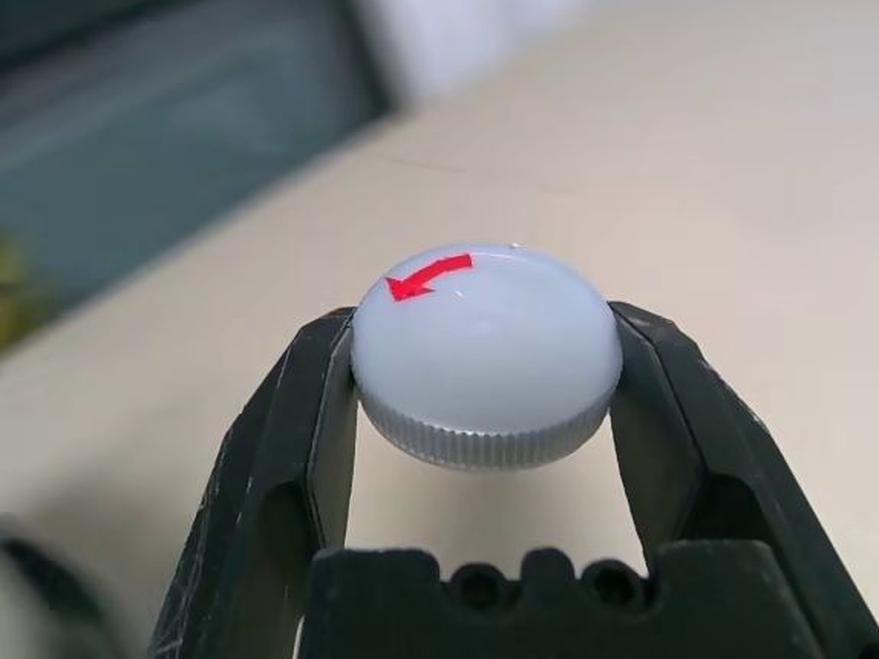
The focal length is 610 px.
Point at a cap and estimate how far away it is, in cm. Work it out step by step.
Pixel: (486, 356)
Edge pixels: (351, 357), (622, 357)
Apparent size = 622 − 351 = 271 px
Actual size ≈ 4.9 cm
Distance = focal length × actual size ÷ apparent size = 610 × 4.9 ÷ 271 = 11.0 cm
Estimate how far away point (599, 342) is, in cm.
10.8
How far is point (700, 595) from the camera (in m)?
0.06
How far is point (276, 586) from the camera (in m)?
0.08
